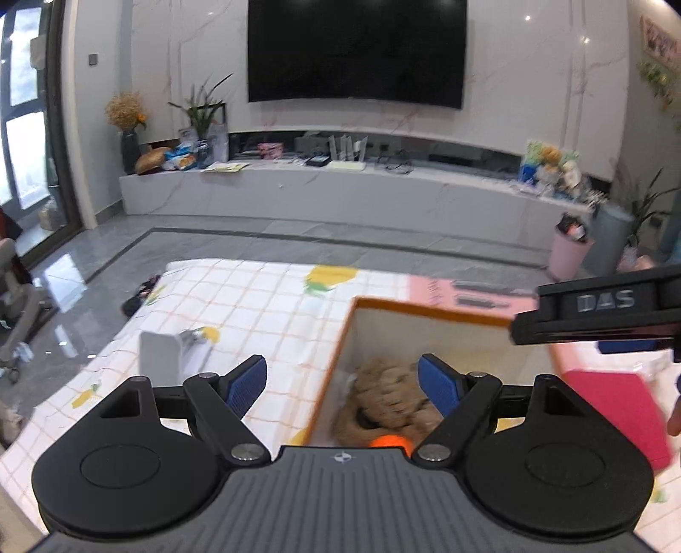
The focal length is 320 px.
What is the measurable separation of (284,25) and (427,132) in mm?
989

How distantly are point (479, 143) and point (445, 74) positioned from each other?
1.447 feet

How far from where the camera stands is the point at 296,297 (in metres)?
0.502

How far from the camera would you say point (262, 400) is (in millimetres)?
343

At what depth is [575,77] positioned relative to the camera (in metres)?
1.146

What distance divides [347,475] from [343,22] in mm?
1780

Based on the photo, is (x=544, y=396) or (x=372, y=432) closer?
(x=544, y=396)

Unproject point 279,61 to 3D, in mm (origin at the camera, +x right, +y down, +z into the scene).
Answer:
(-334, -1183, 1366)

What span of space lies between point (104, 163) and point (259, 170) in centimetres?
128.9

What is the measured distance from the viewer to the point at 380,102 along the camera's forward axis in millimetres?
1507

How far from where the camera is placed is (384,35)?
1.219 metres

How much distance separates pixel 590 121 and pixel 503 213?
2.956 ft

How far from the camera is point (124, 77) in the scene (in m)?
1.490

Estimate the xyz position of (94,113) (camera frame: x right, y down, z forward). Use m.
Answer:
(-1.701, -1.171, 1.431)

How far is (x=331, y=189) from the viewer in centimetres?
158.8

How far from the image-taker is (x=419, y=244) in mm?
1529

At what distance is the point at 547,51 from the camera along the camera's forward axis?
3.660 ft

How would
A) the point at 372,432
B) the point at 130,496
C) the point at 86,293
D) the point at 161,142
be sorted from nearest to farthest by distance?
the point at 130,496, the point at 372,432, the point at 86,293, the point at 161,142

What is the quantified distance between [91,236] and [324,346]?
2093 millimetres

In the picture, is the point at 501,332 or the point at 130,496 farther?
the point at 501,332

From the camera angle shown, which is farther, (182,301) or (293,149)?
(293,149)

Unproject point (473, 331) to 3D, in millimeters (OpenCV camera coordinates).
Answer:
(140, 51, 316)

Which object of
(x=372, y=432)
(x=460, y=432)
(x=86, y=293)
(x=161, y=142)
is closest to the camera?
(x=460, y=432)
